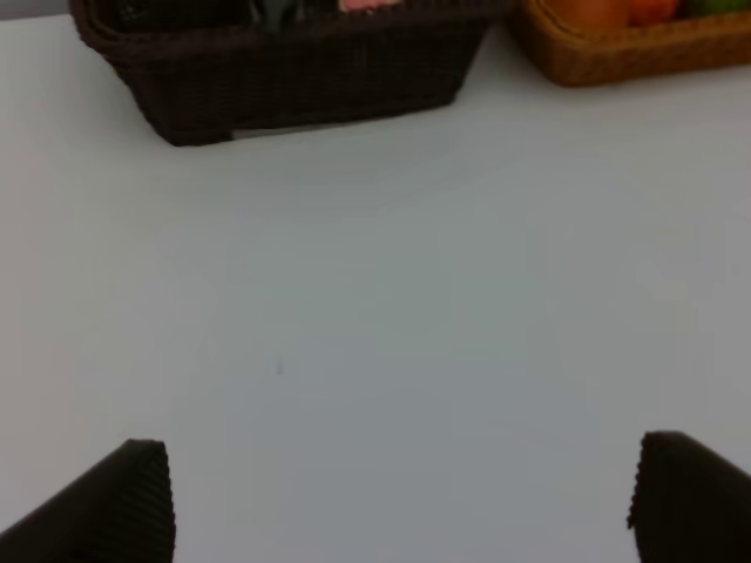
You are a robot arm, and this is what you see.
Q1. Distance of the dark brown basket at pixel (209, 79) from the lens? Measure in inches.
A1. 17.3 in

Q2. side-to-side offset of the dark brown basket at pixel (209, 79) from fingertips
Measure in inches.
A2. Left by 4.2 in

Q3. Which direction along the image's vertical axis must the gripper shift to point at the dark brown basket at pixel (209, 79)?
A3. Up

